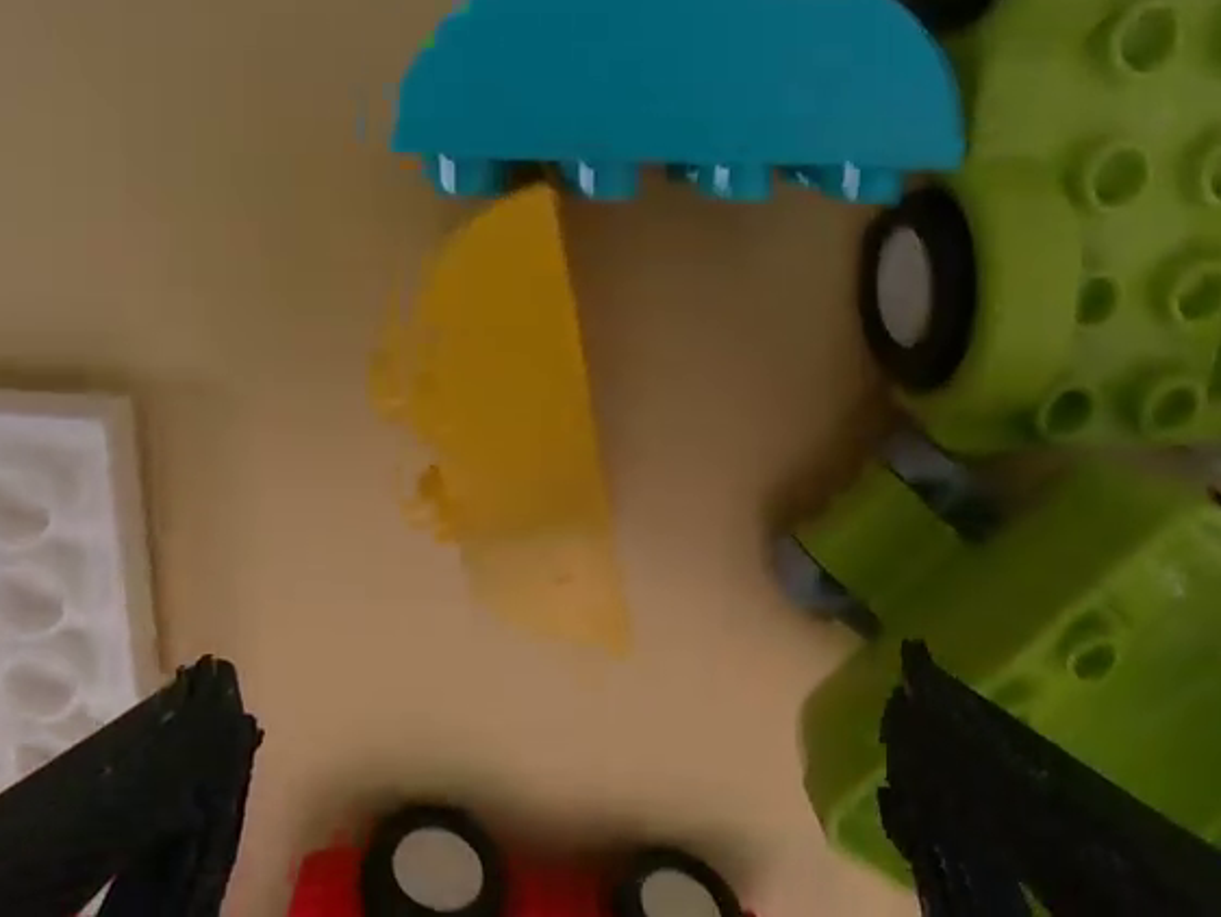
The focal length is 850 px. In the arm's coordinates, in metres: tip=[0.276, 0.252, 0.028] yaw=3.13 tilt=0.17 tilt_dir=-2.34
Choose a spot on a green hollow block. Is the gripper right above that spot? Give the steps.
Green hollow block: at (1039, 668)
Where the gripper would land: (538, 582)
Error right in the picture ~ 0.064 m
Error up in the picture ~ -0.006 m
Picture right, in the arm's axes = (cos(yaw), sin(yaw)) = (cos(3.13), sin(3.13)) = (-1.000, 0.012)
Picture up, in the arm's axes = (-sin(yaw), cos(yaw)) = (-0.012, -1.000)
Move = error right * picture right + error up * picture up = 0.064 * (-1.000, 0.012) + (-0.006) * (-0.012, -1.000) = (-0.064, 0.007) m
Goal = tip + move = (0.276, 0.252) + (-0.064, 0.007) = (0.212, 0.259) m
Length of the move = sqrt((-0.064)**2 + 0.007**2) = 0.064 m
Lined up (within 0.02 m)? 0.064 >= 0.02, so no
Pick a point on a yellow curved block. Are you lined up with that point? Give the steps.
Yellow curved block: at (529, 420)
Where the gripper would land: (538, 582)
Error right in the picture ~ 0.000 m
Error up in the picture ~ 0.025 m
Picture right, in the arm's axes = (cos(yaw), sin(yaw)) = (cos(3.13), sin(3.13)) = (-1.000, 0.012)
Picture up, in the arm's axes = (-sin(yaw), cos(yaw)) = (-0.012, -1.000)
Move = error right * picture right + error up * picture up = 0.000 * (-1.000, 0.012) + 0.025 * (-0.012, -1.000) = (0.000, -0.025) m
Goal = tip + move = (0.276, 0.252) + (0.000, -0.025) = (0.276, 0.227) m
Length of the move = sqrt(0.000**2 + (-0.025)**2) = 0.025 m
Lined up (within 0.02 m)? 0.025 >= 0.02, so no
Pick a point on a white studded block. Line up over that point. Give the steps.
White studded block: at (20, 579)
Where the gripper would land: (538, 582)
Error right in the picture ~ -0.082 m
Error up in the picture ~ -0.008 m
Picture right, in the arm's axes = (cos(yaw), sin(yaw)) = (cos(3.13), sin(3.13)) = (-1.000, 0.012)
Picture up, in the arm's axes = (-sin(yaw), cos(yaw)) = (-0.012, -1.000)
Move = error right * picture right + error up * picture up = -0.082 * (-1.000, 0.012) + (-0.008) * (-0.012, -1.000) = (0.082, 0.007) m
Goal = tip + move = (0.276, 0.252) + (0.082, 0.007) = (0.358, 0.259) m
Length of the move = sqrt(0.082**2 + 0.007**2) = 0.082 m
Lined up to begin with (within 0.02 m)? 0.082 >= 0.02, so no
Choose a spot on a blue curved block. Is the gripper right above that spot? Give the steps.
Blue curved block: at (681, 81)
Where the gripper would land: (538, 582)
Error right in the picture ~ 0.017 m
Error up in the picture ~ 0.066 m
Picture right, in the arm's axes = (cos(yaw), sin(yaw)) = (cos(3.13), sin(3.13)) = (-1.000, 0.012)
Picture up, in the arm's axes = (-sin(yaw), cos(yaw)) = (-0.012, -1.000)
Move = error right * picture right + error up * picture up = 0.017 * (-1.000, 0.012) + 0.066 * (-0.012, -1.000) = (-0.018, -0.066) m
Goal = tip + move = (0.276, 0.252) + (-0.018, -0.066) = (0.258, 0.186) m
Length of the move = sqrt((-0.018)**2 + (-0.066)**2) = 0.068 m
Lined up (within 0.02 m)? 0.068 >= 0.02, so no
